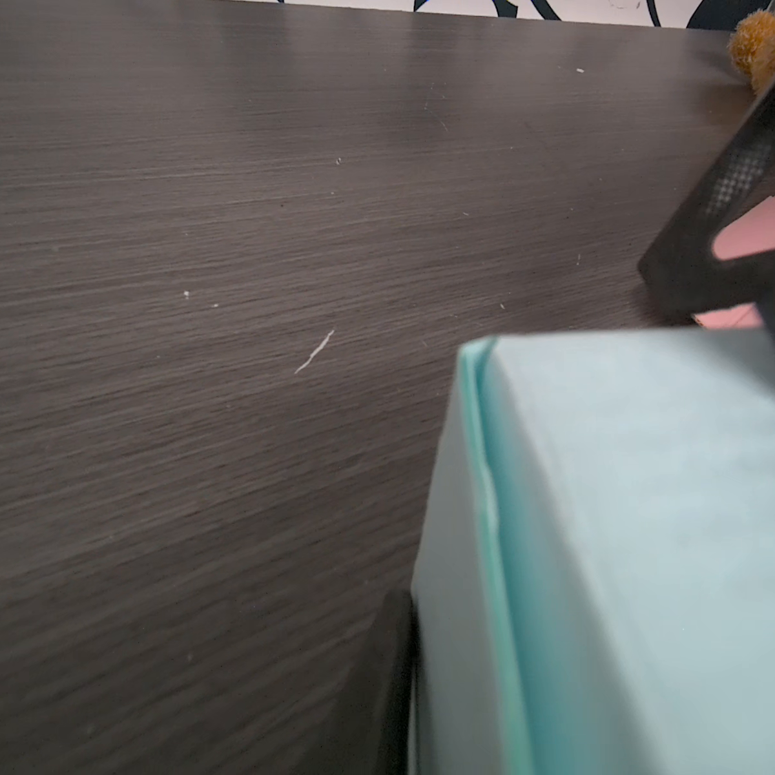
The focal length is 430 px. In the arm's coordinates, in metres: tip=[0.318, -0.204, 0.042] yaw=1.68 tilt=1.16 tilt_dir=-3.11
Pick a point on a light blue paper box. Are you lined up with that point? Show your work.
Light blue paper box: pixel (723, 579)
Going straight down, the gripper lands at: (425, 646)
Error right in the image ≈ 0.022 m
Error up in the image ≈ -0.006 m, ignoring height (the point only appears above the landing spot because of the viewpoint)
Image right, in the arm's axes = (cos(yaw), sin(yaw)) = (cos(1.68), sin(1.68)) = (-0.109, 0.994)
Image up, in the arm's axes = (-sin(yaw), cos(yaw)) = (-0.994, -0.109)
Move = error right × image right + error up × image up = 0.022 × (-0.109, 0.994) + (-0.006) × (-0.994, -0.109) = (0.004, 0.023) m
Goal = tip + move = (0.318, -0.204) + (0.004, 0.023) = (0.322, -0.181) m
Length of the move = √(0.004² + 0.023²) = 0.023 m
Lined up (within 0.02 m)? 0.023 ≥ 0.02, so no
